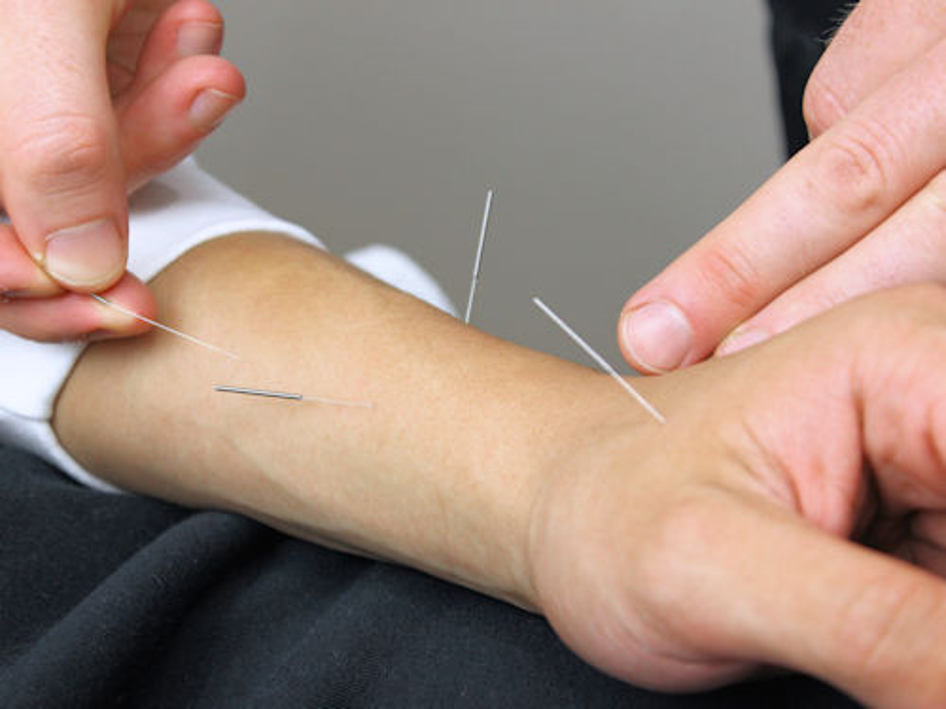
Work out how far the acupuncture needle located at x=290, y=396 is from the camera's viewpoint. -> Roughly 345 millimetres
